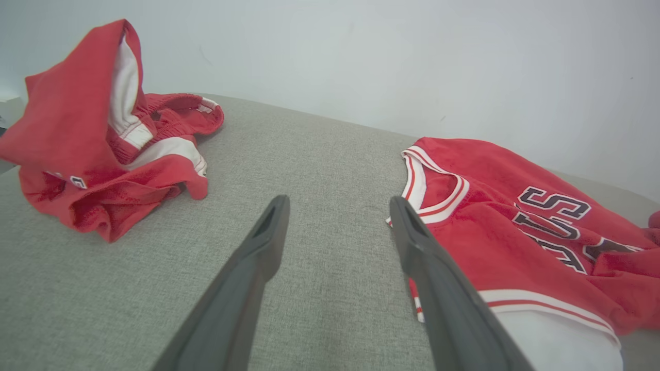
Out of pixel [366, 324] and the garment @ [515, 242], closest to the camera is pixel [366, 324].
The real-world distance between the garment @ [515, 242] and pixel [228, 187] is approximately 11 inches.
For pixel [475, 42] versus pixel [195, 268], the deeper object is pixel [475, 42].
